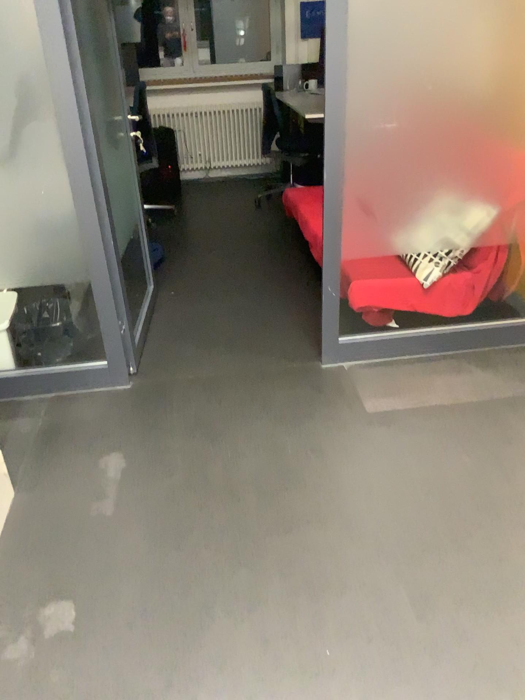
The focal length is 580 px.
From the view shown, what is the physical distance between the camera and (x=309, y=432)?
230 cm

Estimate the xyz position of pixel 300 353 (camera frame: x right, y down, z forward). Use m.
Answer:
(0.19, 0.05, 2.85)

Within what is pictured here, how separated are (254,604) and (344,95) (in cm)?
179

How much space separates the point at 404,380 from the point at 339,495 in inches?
31.3

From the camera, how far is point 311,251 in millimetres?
3492

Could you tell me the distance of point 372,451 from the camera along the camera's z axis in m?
2.18

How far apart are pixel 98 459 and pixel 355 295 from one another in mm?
1343

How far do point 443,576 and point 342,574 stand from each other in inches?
11.4

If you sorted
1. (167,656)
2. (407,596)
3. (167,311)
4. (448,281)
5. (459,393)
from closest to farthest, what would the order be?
(167,656), (407,596), (459,393), (448,281), (167,311)

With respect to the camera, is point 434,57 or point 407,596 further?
point 434,57

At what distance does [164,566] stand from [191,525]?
6.9 inches

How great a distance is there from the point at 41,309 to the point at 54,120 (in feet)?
2.80

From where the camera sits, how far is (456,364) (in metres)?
2.68

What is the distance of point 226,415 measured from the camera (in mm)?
2430

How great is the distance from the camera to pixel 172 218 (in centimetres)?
490

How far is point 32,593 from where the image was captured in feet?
5.52

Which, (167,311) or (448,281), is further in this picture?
(167,311)

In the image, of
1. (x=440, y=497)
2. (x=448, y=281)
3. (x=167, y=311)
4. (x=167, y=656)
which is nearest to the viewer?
(x=167, y=656)

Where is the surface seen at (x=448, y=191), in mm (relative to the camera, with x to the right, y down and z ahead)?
(775, -626, 2406)

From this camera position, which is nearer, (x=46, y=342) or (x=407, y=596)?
(x=407, y=596)

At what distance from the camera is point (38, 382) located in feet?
8.43

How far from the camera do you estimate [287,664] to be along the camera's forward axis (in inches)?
57.5

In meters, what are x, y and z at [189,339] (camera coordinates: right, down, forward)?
(-0.38, -0.02, 3.03)
